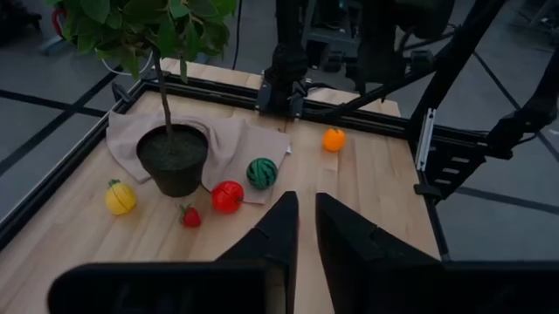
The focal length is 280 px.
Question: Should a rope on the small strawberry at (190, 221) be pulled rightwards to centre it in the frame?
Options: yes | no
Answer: yes

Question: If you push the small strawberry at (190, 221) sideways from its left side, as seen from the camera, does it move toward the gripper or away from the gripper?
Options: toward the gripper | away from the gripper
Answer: toward the gripper

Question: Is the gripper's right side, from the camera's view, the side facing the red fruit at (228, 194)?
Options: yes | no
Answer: no

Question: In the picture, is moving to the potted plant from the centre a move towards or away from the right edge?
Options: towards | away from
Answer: away from

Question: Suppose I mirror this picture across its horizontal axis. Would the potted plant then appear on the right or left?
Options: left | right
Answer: left

